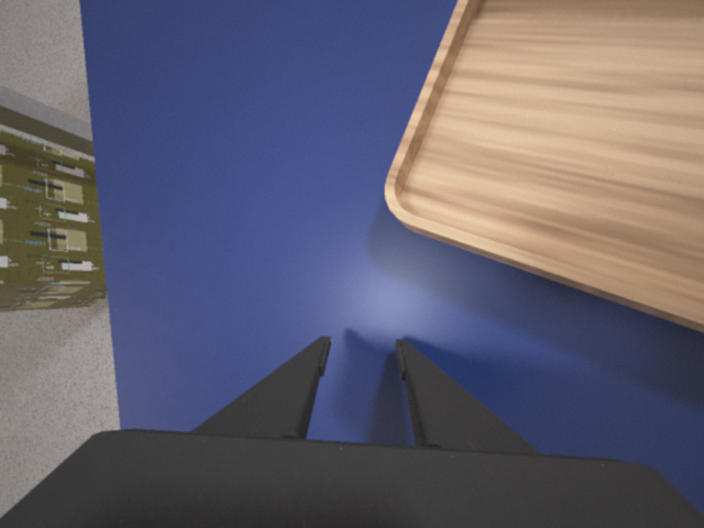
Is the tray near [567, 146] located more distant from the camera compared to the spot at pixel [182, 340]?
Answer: nope
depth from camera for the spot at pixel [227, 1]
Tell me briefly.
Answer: It's 21.2 cm away.
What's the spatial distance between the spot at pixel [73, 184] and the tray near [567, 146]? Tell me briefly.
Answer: Close to 227.6 cm.
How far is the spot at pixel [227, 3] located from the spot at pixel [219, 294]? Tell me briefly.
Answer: roughly 23.4 cm
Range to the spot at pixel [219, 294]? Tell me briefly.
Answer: About 19.1 cm from the camera.
